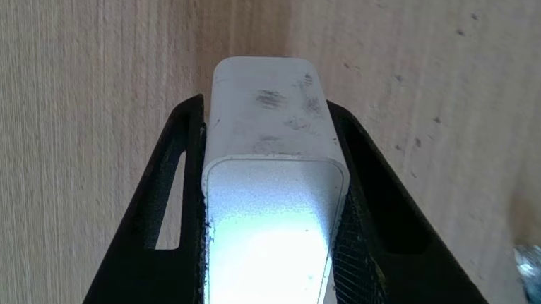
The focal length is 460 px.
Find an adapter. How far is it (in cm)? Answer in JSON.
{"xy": [275, 185], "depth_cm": 9.6}
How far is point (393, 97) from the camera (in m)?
0.162
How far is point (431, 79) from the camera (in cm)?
16.2
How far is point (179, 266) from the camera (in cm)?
7.8
